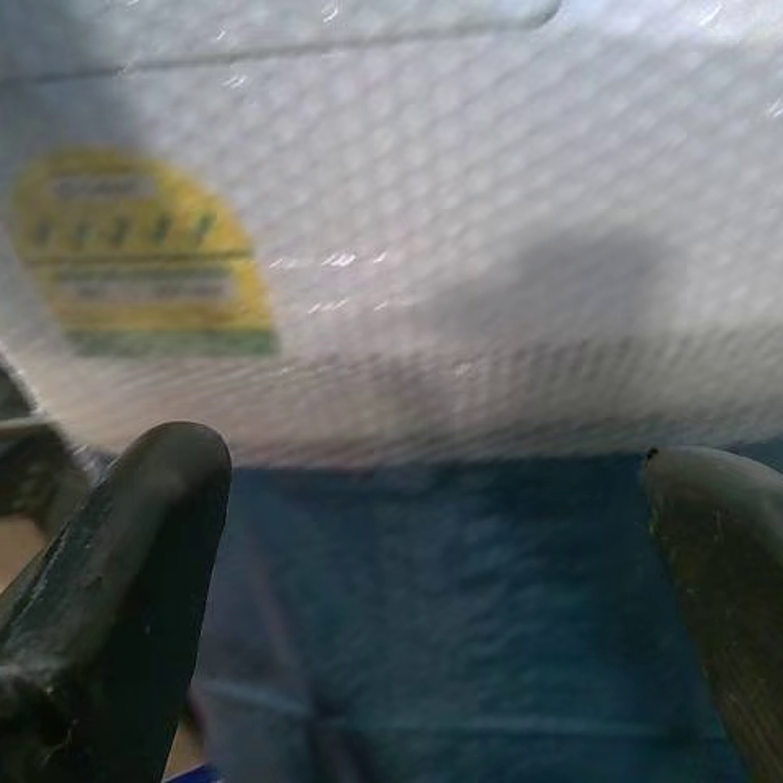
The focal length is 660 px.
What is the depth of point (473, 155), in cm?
18.5
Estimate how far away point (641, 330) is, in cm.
22.4
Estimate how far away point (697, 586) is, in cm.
8.4
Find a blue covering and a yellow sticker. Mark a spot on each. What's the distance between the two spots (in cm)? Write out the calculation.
Blue covering: at (473, 620), depth ~ 33.7 cm
Yellow sticker: at (136, 255), depth ~ 21.1 cm
Gap across the image ~ 20.5 cm
Depth gap = 33.7 - 21.1 = 12.6 cm
Total distance = sqrt(gap across the image**2 + depth gap**2) = sqrt(20.5**2 + 12.6**2) = 24.1 cm
